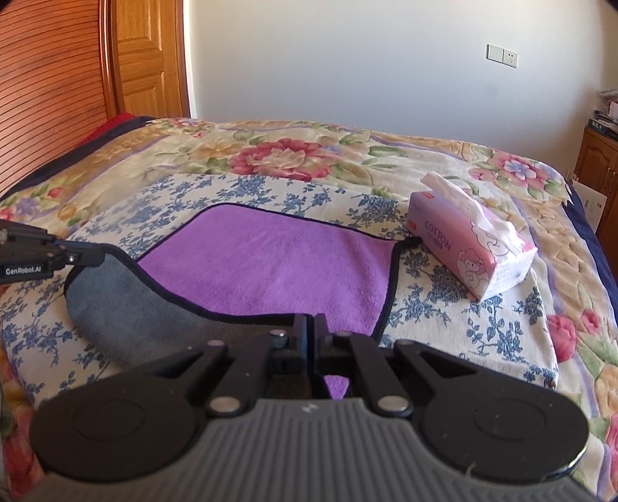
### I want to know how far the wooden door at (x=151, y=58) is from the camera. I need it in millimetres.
1231

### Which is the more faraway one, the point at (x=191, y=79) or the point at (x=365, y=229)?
point at (x=191, y=79)

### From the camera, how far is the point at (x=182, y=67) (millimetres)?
1488

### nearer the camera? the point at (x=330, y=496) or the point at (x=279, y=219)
point at (x=330, y=496)

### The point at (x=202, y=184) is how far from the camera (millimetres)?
490

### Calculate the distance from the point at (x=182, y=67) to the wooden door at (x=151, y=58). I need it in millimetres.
284

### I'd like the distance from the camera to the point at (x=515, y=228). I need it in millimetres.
409

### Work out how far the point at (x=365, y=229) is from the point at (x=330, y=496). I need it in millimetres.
353

